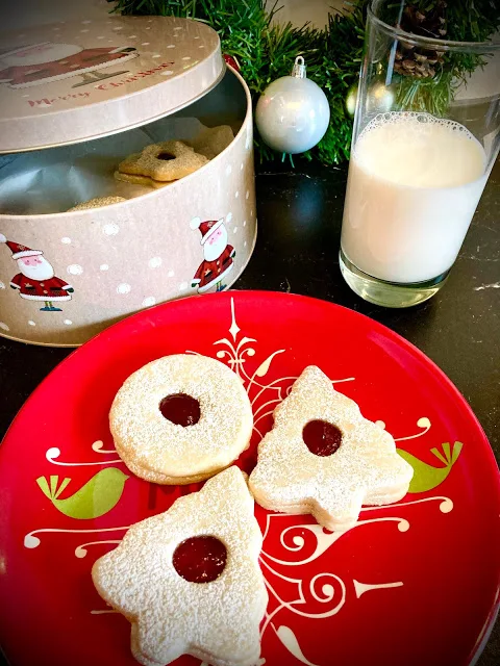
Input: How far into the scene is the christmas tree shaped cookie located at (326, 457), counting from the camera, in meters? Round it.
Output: 0.38 m.
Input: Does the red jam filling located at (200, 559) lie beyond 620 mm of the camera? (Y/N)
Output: N.
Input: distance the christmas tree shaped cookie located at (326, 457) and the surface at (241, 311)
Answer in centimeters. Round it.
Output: 10 cm.
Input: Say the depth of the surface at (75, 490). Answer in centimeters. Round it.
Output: 37 cm.
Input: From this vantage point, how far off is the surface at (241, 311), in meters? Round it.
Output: 0.44 m.
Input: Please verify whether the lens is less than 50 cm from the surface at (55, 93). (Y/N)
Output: Y.
